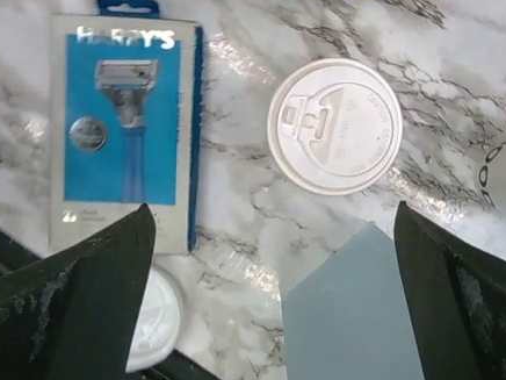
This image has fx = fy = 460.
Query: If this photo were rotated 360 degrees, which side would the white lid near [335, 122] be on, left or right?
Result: right
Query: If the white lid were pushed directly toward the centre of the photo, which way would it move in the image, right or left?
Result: left
